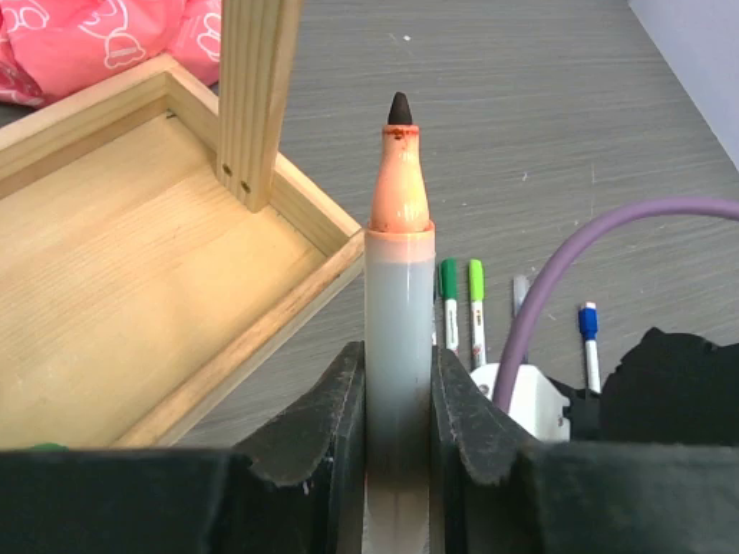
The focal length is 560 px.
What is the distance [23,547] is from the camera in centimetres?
3.2

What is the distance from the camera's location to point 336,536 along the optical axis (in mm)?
68

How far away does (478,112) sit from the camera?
2.021ft

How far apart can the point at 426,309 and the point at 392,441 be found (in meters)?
0.03

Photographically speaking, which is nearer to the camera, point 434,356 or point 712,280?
point 434,356

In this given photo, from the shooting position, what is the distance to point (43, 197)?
0.44 meters

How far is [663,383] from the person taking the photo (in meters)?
0.20

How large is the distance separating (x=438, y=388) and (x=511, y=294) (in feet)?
1.38

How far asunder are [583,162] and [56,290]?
1.732 ft

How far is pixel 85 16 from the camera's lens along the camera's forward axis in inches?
16.63

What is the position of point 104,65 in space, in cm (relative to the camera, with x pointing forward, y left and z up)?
(43.1, 19.6, 15.7)

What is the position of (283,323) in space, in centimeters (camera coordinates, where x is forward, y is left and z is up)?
(39.0, 5.9, -3.2)

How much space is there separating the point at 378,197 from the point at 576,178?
555 millimetres

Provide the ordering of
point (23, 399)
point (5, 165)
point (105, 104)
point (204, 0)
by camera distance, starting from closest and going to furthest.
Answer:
point (23, 399)
point (5, 165)
point (105, 104)
point (204, 0)

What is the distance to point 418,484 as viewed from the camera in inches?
4.68

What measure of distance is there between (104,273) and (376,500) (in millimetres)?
363

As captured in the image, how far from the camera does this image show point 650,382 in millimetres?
201

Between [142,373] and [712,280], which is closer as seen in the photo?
[142,373]

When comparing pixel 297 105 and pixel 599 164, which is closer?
pixel 297 105

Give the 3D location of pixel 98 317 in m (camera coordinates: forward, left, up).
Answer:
(0.406, 0.191, -0.029)

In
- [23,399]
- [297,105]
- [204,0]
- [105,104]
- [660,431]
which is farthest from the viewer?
[297,105]

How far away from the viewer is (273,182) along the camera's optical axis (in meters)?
0.46

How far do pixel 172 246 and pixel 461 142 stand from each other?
12.14 inches
